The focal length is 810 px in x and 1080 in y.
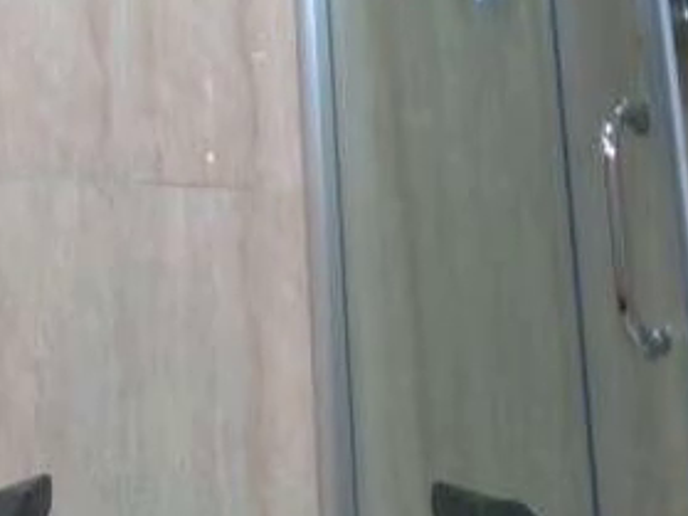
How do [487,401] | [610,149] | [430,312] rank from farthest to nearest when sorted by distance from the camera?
[430,312] > [487,401] > [610,149]

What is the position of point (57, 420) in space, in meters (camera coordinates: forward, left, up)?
(0.836, 0.313, -0.134)

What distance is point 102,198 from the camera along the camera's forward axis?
35.09 inches

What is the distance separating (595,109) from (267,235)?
422mm

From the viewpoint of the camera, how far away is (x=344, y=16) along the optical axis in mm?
1050

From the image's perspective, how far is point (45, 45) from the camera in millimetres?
875

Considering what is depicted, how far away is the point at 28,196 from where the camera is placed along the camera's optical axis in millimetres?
845

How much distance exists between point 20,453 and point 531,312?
1.725 ft

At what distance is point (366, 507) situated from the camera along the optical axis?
3.166 feet

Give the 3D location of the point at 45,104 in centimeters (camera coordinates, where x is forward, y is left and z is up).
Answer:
(86.7, 34.1, 13.1)

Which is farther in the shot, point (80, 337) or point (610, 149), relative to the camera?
point (80, 337)

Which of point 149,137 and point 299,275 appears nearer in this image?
point 149,137

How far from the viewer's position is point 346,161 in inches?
40.44

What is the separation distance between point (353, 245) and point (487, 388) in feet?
0.831

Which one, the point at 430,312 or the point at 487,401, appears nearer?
the point at 487,401

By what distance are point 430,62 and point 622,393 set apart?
359 millimetres

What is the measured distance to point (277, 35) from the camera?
1.042m

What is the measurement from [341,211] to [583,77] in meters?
0.363

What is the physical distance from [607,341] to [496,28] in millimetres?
259

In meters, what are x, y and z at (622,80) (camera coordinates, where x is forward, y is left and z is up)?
(0.713, -0.226, 0.111)

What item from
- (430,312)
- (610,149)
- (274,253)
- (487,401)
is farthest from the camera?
(274,253)

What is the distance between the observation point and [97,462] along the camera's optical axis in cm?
85.5

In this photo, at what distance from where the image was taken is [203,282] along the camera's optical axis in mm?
947
